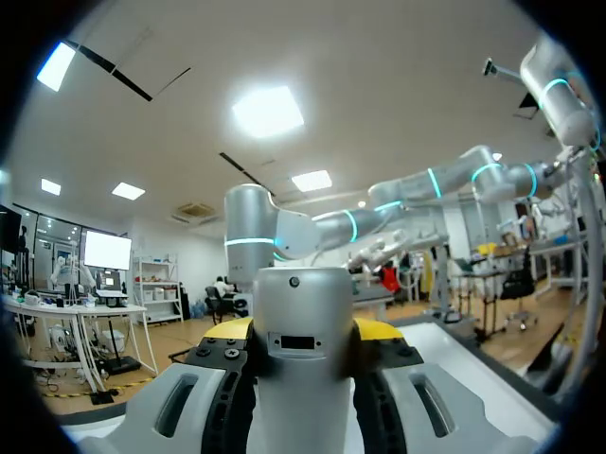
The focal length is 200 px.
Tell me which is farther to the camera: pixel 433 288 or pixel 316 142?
pixel 316 142

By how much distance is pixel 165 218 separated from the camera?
406.7cm

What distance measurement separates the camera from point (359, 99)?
1747 millimetres

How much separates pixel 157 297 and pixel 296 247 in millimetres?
4665

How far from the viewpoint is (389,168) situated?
3.270 m

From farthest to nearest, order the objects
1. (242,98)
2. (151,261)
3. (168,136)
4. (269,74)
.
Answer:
1. (151,261)
2. (168,136)
3. (242,98)
4. (269,74)

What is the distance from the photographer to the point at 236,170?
285.2 cm

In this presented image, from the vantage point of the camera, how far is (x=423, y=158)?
113.09 inches

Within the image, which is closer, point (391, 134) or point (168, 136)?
point (168, 136)

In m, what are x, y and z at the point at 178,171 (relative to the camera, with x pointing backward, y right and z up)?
(-2.516, -1.982, 0.954)

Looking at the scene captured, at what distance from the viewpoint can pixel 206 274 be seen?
5.085 metres

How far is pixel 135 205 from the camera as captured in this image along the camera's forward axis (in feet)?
10.293

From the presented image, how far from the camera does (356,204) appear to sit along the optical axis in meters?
4.660

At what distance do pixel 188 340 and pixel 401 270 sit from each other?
15.364 feet

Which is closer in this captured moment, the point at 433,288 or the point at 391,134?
the point at 433,288

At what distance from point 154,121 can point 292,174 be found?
2.287 meters

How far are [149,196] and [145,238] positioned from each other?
138.4 centimetres

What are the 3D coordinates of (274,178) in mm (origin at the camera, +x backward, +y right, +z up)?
(-3267, -564, 935)

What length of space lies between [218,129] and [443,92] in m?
2.633

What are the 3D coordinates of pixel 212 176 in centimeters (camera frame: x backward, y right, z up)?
(-287.2, -152.1, 92.0)

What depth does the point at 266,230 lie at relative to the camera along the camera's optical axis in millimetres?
370

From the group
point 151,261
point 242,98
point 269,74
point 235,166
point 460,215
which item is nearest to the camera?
point 269,74

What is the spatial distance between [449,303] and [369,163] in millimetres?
2419
